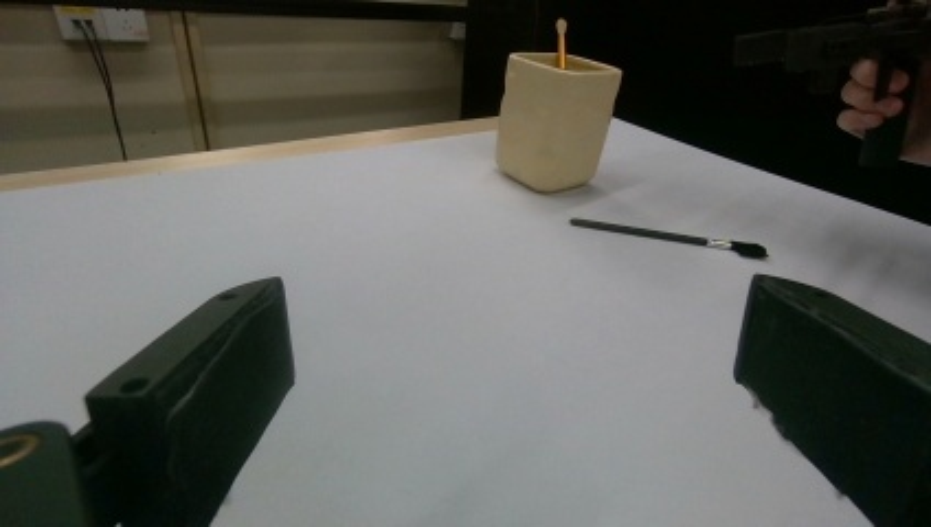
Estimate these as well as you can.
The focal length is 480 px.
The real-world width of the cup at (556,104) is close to 9.8 cm.
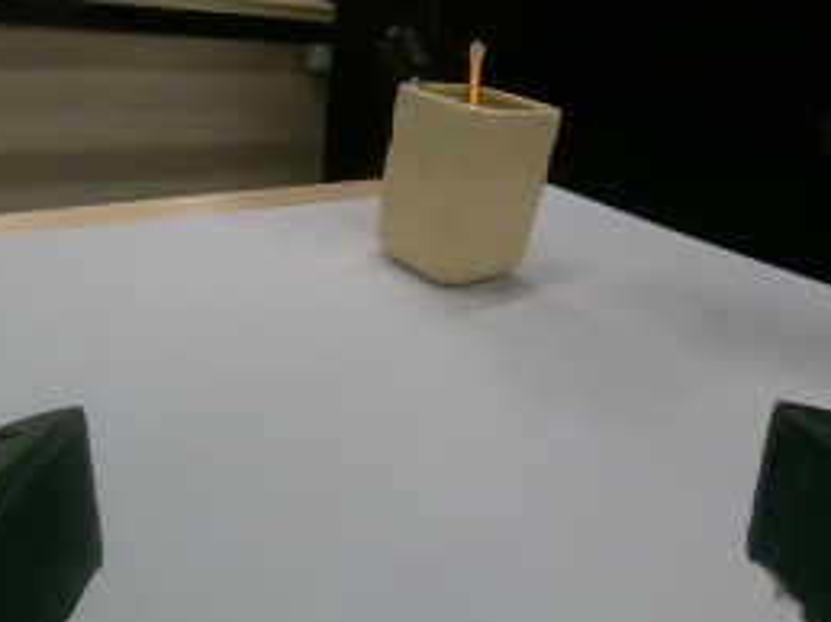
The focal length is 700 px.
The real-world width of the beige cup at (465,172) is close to 9.7 cm.
